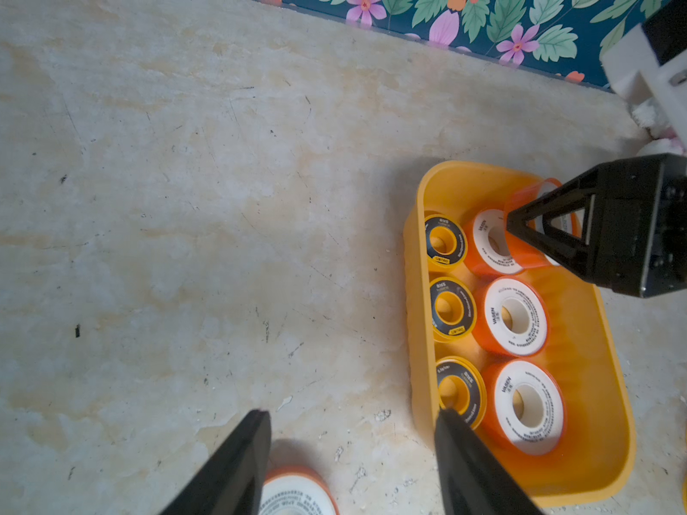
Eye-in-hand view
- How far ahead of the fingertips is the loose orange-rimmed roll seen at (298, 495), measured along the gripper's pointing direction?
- Around 44 millimetres.
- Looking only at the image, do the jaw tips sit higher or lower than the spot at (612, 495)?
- Higher.
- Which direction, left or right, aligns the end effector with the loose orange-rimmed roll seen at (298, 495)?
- Left.
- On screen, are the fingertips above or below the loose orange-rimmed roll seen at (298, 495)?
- Above.
